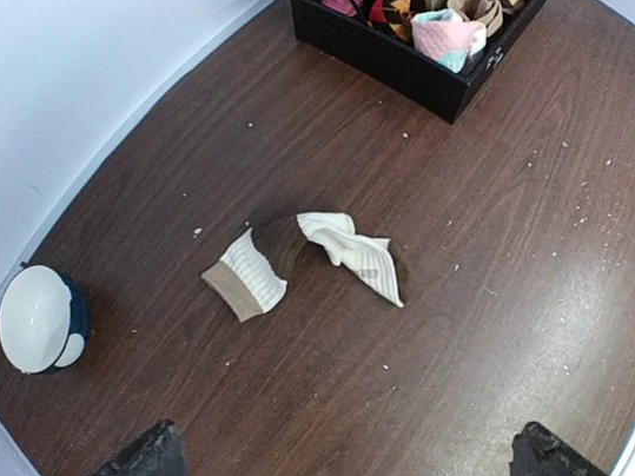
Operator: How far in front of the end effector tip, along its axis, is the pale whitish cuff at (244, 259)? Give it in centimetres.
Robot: 28.1 centimetres.
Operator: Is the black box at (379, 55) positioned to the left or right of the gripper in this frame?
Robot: Right.
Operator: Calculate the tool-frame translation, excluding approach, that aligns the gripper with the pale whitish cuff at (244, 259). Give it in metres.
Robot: Left 0.103 metres / down 0.085 metres.
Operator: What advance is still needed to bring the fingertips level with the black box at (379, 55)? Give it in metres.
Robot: 0.404 metres.
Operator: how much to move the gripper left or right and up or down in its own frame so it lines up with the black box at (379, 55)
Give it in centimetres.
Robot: Right 3.5 centimetres / up 11.1 centimetres.
